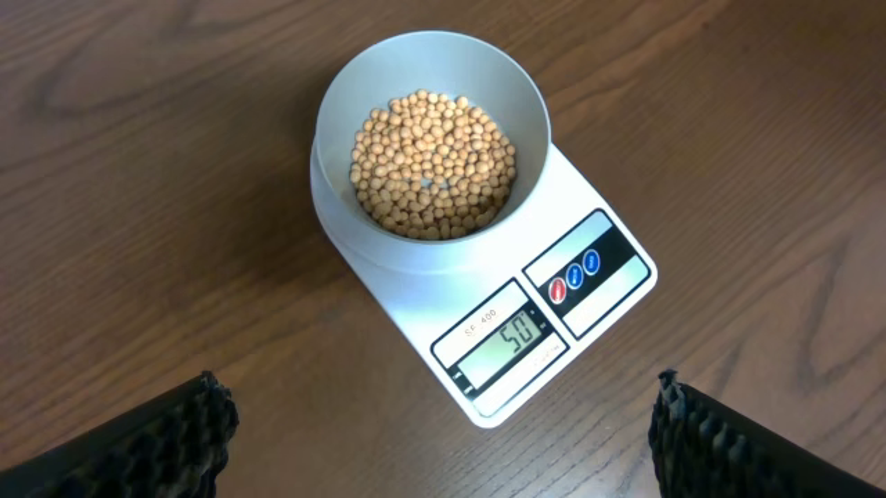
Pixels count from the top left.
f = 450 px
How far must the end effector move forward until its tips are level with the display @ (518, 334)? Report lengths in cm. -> 15.0 cm
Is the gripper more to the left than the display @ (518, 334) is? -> yes
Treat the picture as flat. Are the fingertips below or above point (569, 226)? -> below
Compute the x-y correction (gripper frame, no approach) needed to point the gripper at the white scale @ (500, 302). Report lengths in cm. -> right by 3.3 cm, down by 7.6 cm
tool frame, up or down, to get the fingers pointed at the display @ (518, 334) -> down
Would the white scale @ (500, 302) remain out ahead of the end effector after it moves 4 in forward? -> yes
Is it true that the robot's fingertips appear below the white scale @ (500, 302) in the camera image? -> yes
